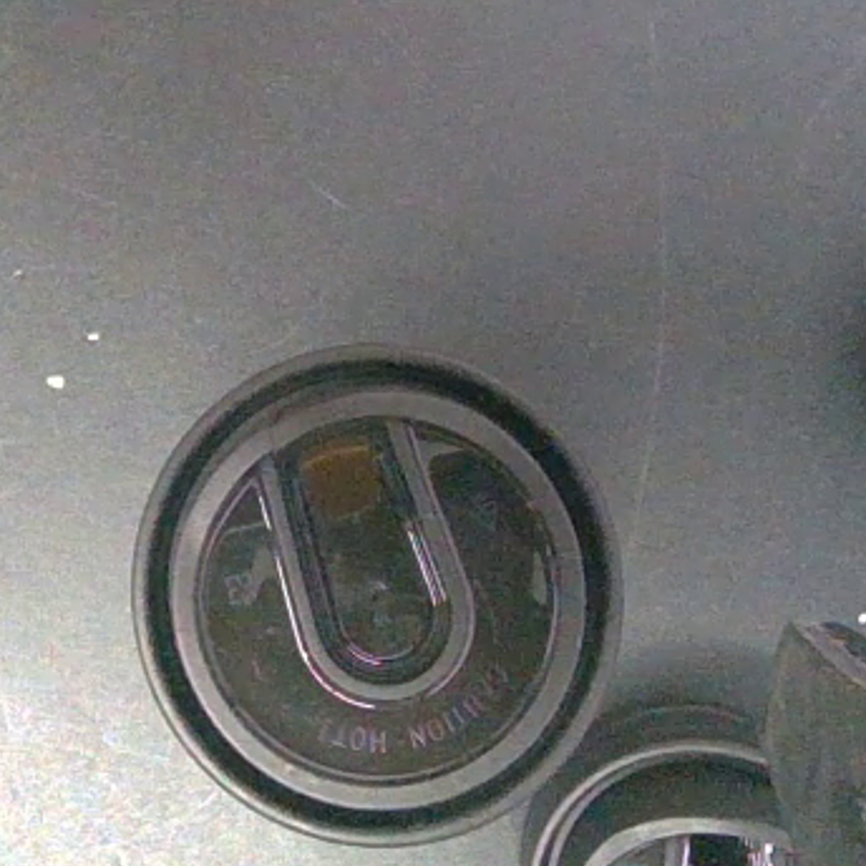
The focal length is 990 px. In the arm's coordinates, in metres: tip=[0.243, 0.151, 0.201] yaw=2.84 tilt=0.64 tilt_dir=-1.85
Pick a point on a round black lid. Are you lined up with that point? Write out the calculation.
Round black lid: pixel (378, 595)
Where the gripper would land, going straight down: (324, 609)
Offset right in the picture ≈ 0.010 m
Offset up in the picture ≈ 0.002 m
Picture right, in the arm's axes = (cos(yaw), sin(yaw)) = (cos(2.84), sin(2.84)) = (-0.955, 0.297)
Picture up, in the arm's axes = (-sin(yaw), cos(yaw)) = (-0.297, -0.955)
Move = offset right * picture right + offset up * picture up = 0.010 * (-0.955, 0.297) + 0.002 * (-0.297, -0.955) = (-0.010, 0.001) m
New position = tip + move = (0.243, 0.151) + (-0.010, 0.001) = (0.233, 0.152) m
Length of the move = sqrt((-0.010)^2 + 0.001^2) = 0.010 m
Lined up (within 0.02 m)? 0.010 < 0.02, so yes
